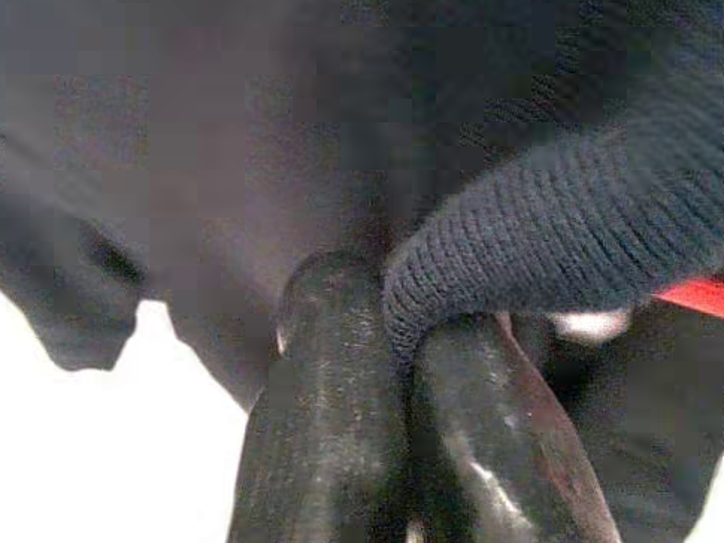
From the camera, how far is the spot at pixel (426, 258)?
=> approximately 7.0 centimeters
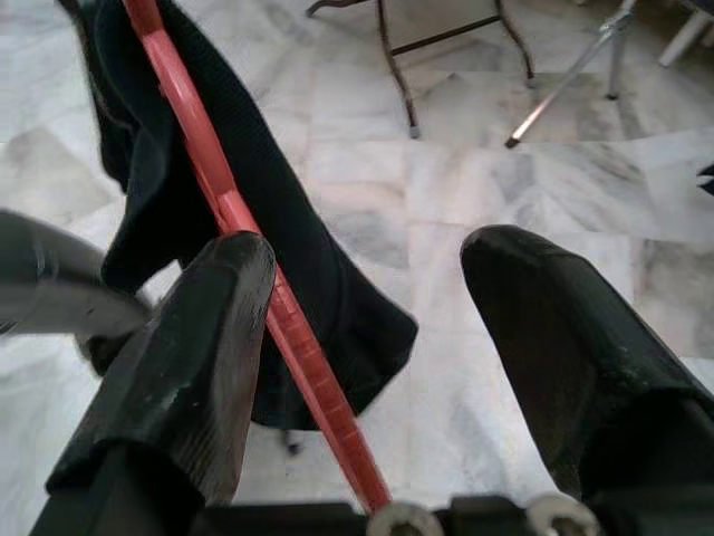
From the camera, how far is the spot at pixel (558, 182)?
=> approximately 119.0 centimeters
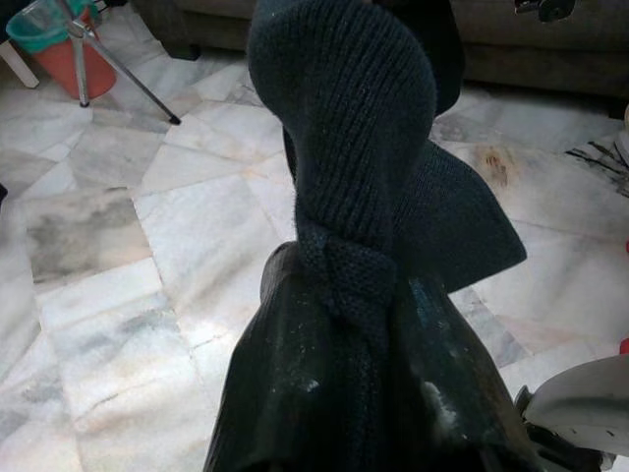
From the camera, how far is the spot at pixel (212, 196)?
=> approximately 115.6 centimeters
